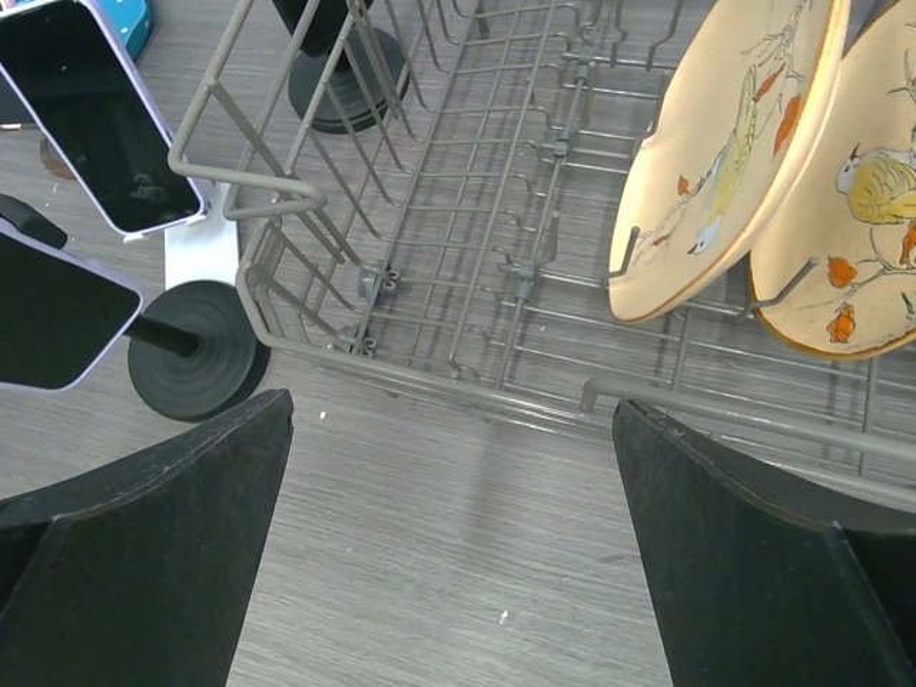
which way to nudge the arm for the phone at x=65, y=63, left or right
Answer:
Left, as far as I can tell.
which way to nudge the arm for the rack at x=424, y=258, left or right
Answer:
Left, as far as I can tell.
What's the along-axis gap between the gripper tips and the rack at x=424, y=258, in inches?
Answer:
Approximately 9.9 inches.
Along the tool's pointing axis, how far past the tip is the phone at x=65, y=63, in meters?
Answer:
It's 0.278 meters.
